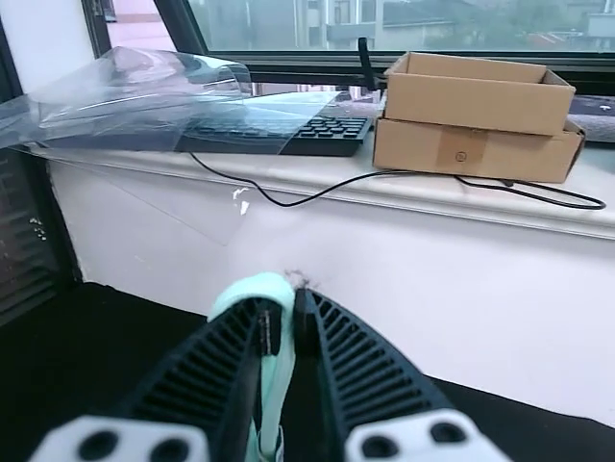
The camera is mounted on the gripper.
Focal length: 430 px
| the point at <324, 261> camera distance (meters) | 0.520 |
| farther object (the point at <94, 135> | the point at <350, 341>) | point at <94, 135> |
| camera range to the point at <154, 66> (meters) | 0.620 |
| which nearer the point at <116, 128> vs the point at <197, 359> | point at <197, 359> |
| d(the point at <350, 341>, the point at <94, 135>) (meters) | 0.522 |
